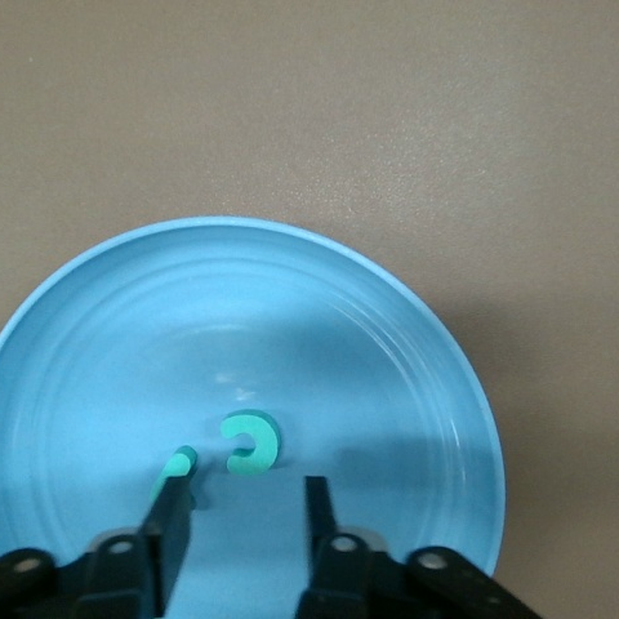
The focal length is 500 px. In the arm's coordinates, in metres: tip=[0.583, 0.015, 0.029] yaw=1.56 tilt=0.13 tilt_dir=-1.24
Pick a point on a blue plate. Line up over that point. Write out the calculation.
Blue plate: pixel (53, 335)
Spot straight below the gripper: (256, 471)
Error right in the image ≈ -0.076 m
Error up in the image ≈ 0.052 m
Image right, in the arm's axes = (cos(yaw), sin(yaw)) = (cos(1.56), sin(1.56)) = (0.011, 1.000)
Image up, in the arm's axes = (-sin(yaw), cos(yaw)) = (-1.000, 0.011)
Move = error right × image right + error up × image up = -0.076 × (0.011, 1.000) + 0.052 × (-1.000, 0.011) = (-0.053, -0.075) m
Goal = tip + move = (0.583, 0.015) + (-0.053, -0.075) = (0.530, -0.060) m
Distance to move = √((-0.053)² + (-0.075)²) = 0.092 m
Lined up before moving (within 0.02 m)? 0.092 ≥ 0.02, so no
